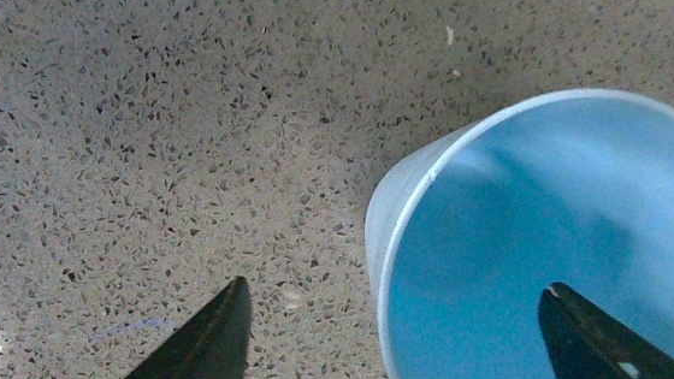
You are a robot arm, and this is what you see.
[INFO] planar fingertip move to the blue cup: 6 centimetres to the right, then 1 centimetre up.
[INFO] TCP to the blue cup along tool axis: 3 centimetres.
